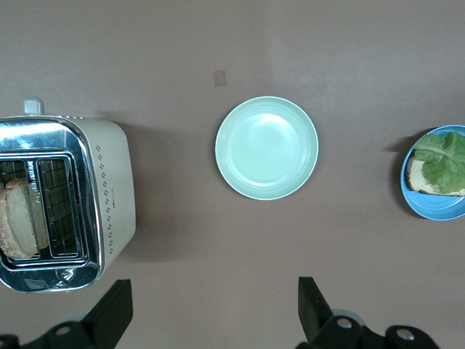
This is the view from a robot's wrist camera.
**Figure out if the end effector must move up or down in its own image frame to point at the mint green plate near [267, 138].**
up

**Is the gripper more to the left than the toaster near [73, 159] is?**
no

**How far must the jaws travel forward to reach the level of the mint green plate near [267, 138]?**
0.401 m

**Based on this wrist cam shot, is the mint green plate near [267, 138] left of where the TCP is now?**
no

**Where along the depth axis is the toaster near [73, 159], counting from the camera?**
0.369 m

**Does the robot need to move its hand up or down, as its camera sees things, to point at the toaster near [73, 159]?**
up

